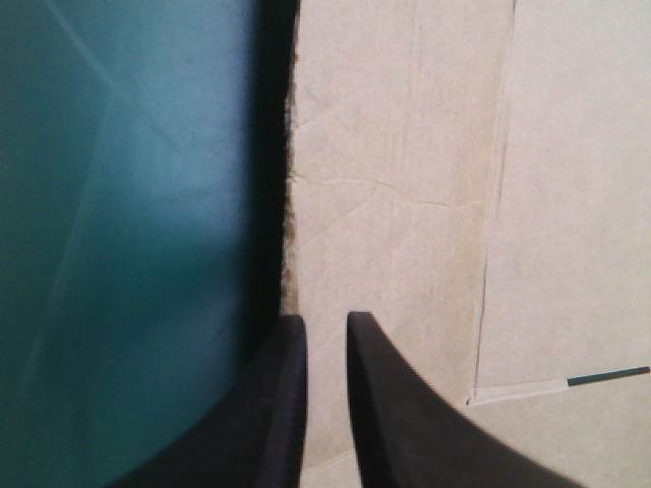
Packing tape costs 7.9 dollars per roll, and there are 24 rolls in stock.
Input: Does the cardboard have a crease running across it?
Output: Yes, a thin crease runs across the cardboard.
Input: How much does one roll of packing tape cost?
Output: One roll of packing tape costs 7.9 dollars.
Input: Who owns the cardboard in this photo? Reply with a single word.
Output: Unknown
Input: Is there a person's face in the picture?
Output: No, there is no face in the picture.
Input: What depth would a depth sensor at the camera report for the spot located at (123, 202)? No need to be exact. Reply in plain English.
Output: Looking through the camera, the spot located at (123, 202) is about 157 millimetres away.
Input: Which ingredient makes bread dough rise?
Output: Yeast
Input: The brown box located at (406, 153) is how far from the camera? No need to be exact. Reply in plain English.
Output: The picture puts the brown box located at (406, 153) at a depth of 185 millimetres.
